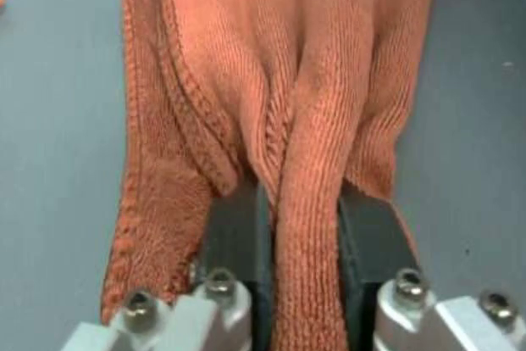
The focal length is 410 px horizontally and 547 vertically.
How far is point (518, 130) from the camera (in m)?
0.148
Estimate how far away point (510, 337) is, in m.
0.079
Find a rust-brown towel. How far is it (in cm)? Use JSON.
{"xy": [283, 67], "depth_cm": 13.9}
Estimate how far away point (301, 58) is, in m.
0.141
